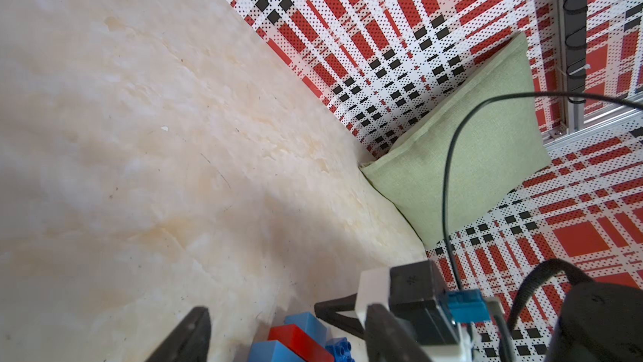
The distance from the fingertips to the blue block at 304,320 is 179 mm.
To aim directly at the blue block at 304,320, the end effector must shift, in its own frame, down.
